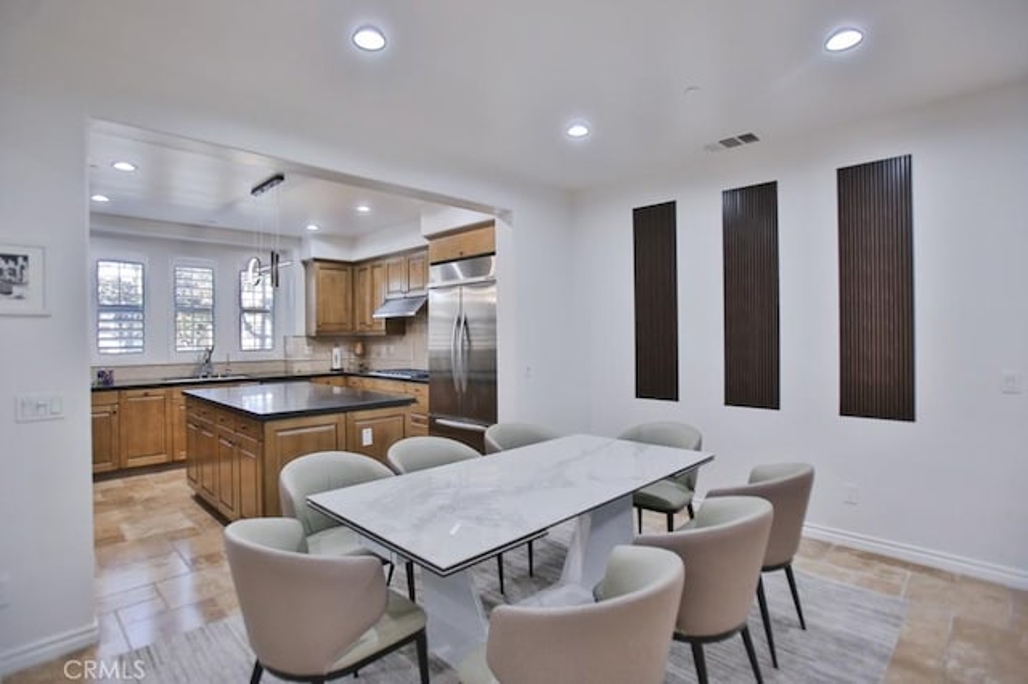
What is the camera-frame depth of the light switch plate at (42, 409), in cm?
228.1
